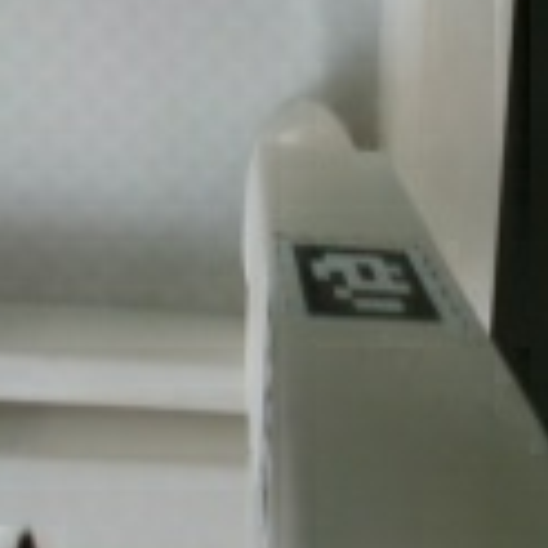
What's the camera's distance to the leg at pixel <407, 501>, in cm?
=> Somewhere near 7.5 cm.
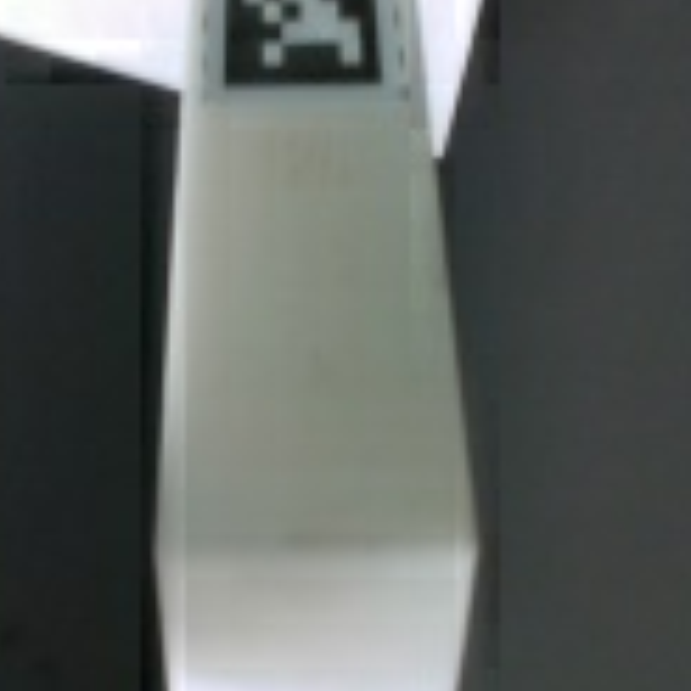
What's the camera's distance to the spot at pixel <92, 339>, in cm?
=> Somewhere near 25.4 cm.
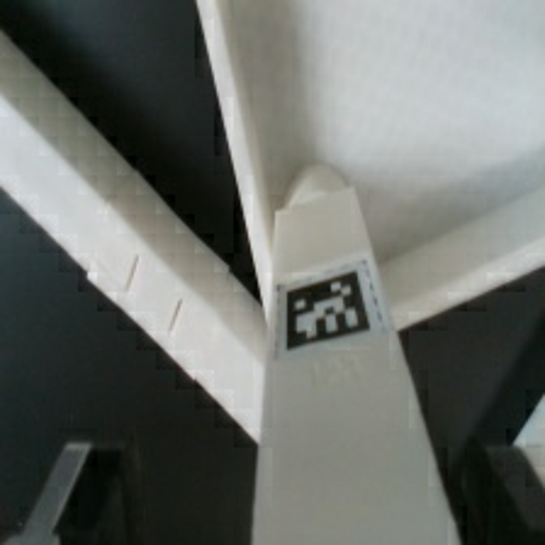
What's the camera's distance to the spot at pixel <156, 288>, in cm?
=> Somewhere near 16.0 cm.
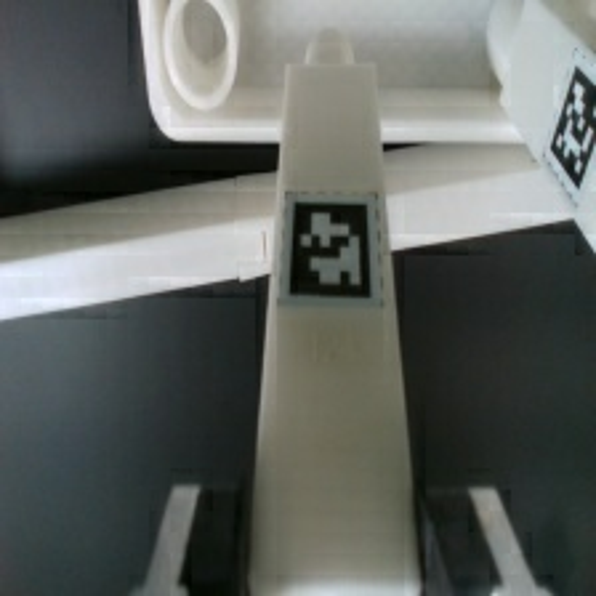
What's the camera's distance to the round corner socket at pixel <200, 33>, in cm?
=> Somewhere near 21.4 cm.
